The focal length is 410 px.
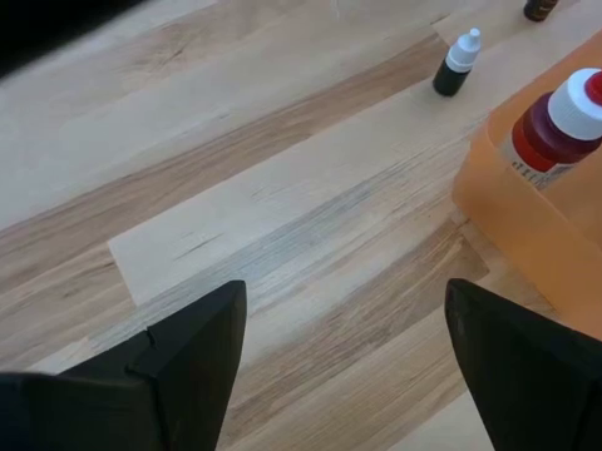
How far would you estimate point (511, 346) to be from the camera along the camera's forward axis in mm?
75

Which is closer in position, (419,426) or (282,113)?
(419,426)

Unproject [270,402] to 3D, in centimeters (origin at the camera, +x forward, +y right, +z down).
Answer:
(21.1, -1.6, 9.3)

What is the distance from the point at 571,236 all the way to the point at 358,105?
0.153 m

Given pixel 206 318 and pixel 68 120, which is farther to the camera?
pixel 68 120

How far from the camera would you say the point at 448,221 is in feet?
0.816

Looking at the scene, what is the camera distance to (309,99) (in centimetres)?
27.5

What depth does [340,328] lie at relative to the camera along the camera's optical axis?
0.225 metres

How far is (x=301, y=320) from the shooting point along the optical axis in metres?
0.226

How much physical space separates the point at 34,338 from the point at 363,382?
0.177m

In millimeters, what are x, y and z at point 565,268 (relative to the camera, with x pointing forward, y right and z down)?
(200, 134, 22)

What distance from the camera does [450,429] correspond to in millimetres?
209

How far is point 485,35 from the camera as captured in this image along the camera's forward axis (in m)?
0.301

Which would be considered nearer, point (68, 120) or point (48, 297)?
point (48, 297)

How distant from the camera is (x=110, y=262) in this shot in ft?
0.764

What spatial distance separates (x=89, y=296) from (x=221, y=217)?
84mm

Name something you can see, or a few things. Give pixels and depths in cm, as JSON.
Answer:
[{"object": "red bottle", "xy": [562, 122], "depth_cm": 17.1}]

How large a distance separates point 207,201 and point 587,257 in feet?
0.659
